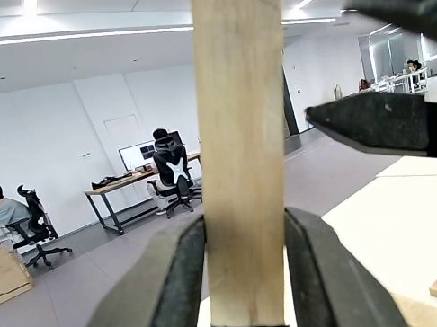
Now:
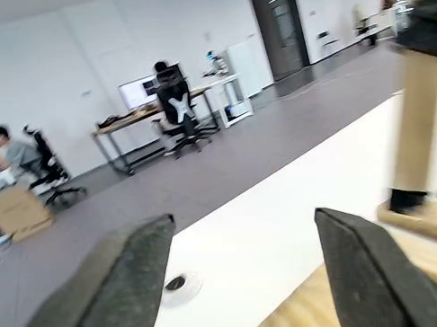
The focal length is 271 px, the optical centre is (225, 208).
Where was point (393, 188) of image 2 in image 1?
hidden
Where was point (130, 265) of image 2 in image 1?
on the gripper
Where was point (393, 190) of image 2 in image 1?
hidden
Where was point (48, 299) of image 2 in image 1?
on the gripper
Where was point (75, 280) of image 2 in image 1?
on the gripper
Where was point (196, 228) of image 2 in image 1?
hidden
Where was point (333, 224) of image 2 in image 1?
on the gripper
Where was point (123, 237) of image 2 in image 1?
on the gripper
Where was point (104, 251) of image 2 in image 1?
on the gripper
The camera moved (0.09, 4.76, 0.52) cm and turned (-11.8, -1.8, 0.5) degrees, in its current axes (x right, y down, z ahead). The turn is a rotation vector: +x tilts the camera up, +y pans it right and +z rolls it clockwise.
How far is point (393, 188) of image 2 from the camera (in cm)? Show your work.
Match in image 1: hidden, so can't triangulate
Depth ~ 30.4 cm
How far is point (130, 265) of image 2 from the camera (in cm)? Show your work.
Match in image 1: it moves with the camera, so can't triangulate
Depth ~ 6.6 cm
